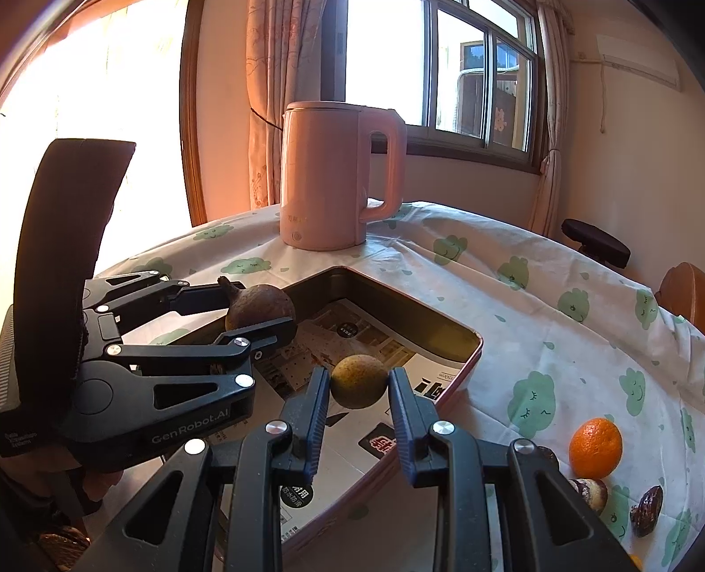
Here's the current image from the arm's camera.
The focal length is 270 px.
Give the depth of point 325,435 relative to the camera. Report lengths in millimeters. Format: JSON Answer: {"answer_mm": 153}
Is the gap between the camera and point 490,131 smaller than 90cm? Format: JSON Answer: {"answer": false}
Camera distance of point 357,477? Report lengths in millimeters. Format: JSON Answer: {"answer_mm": 128}
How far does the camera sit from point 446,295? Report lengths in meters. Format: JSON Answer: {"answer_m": 0.292}
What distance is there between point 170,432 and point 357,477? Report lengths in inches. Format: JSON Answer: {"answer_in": 4.3}
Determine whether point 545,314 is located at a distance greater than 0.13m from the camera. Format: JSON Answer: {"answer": true}
